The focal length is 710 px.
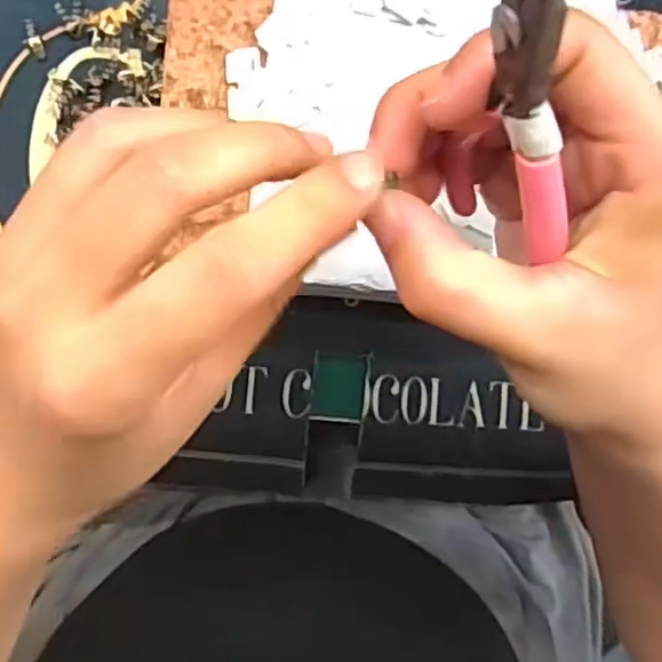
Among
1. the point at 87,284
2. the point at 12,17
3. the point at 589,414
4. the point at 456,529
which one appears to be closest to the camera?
the point at 87,284

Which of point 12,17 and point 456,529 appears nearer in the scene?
point 12,17

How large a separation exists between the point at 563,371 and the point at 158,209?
0.097 meters

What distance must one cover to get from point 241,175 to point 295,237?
0.019 m

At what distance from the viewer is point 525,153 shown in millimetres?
149

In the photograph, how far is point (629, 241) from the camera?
0.522 ft

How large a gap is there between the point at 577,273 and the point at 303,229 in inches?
2.54

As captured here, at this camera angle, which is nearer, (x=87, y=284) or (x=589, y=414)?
(x=87, y=284)

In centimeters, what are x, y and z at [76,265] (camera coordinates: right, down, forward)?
(-5.2, -1.4, 14.3)

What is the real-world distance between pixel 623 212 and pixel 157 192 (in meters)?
0.102

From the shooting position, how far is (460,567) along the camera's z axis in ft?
1.264

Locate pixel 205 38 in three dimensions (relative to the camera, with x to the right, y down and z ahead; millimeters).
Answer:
(-45, -106, 240)

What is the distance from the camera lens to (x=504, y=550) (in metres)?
0.419

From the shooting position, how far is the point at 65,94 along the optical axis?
0.273 metres

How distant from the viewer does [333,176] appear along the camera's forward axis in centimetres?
14.9

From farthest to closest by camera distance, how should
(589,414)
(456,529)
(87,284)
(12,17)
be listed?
1. (456,529)
2. (12,17)
3. (589,414)
4. (87,284)

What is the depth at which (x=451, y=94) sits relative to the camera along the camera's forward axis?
14.6 centimetres

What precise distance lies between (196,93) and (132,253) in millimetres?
121

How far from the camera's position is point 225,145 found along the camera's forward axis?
146 millimetres

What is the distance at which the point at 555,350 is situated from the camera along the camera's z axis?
0.543ft

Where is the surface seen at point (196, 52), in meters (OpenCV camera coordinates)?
(-0.049, -0.101, 0.239)
